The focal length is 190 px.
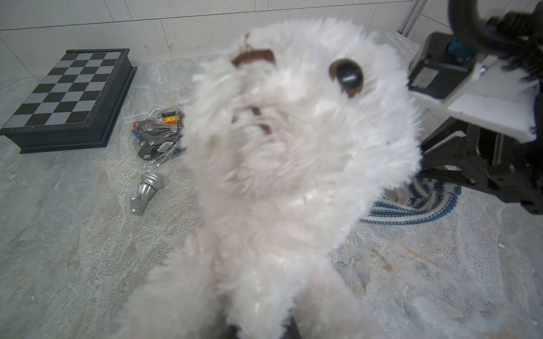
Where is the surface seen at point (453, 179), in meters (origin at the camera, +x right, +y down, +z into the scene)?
(0.207, -0.001, 0.205)

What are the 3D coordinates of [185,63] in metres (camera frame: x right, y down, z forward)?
(-0.193, -0.274, 0.476)

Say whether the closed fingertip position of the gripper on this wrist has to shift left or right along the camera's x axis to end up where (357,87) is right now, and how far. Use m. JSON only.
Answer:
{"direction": "right", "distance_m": 0.037}

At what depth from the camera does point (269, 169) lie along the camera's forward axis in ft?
0.20

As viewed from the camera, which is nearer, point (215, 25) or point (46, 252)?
point (46, 252)

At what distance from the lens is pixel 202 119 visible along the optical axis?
62mm

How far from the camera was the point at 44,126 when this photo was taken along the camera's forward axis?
285 millimetres

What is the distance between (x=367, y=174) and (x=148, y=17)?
0.59m

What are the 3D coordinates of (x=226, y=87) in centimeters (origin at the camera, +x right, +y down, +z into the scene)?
(-1.2, -2.8, 6.1)

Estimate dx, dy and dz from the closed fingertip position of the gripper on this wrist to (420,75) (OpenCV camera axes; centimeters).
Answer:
(11.8, -12.4, 4.7)

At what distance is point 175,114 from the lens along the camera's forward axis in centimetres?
33.9

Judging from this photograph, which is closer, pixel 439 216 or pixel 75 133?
pixel 439 216

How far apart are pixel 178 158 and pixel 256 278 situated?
0.28 metres

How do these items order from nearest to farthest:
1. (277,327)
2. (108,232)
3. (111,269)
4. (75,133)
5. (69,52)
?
1. (277,327)
2. (111,269)
3. (108,232)
4. (75,133)
5. (69,52)

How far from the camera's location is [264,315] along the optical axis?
6.6cm

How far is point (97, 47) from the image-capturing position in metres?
0.44

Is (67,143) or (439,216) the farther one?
(67,143)

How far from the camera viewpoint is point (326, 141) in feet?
0.21

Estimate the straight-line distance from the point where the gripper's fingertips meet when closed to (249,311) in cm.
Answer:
3.0

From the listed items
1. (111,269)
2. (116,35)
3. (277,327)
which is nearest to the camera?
(277,327)

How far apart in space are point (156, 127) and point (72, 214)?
15.7 centimetres

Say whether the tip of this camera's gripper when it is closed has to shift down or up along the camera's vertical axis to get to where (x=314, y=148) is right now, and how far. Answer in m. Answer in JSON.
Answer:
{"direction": "up", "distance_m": 0.061}

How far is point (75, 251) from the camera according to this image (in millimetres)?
228

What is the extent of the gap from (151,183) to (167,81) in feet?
0.93

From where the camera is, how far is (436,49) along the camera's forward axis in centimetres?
13.5

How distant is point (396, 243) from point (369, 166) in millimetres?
237

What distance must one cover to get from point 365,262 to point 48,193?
1.436 ft
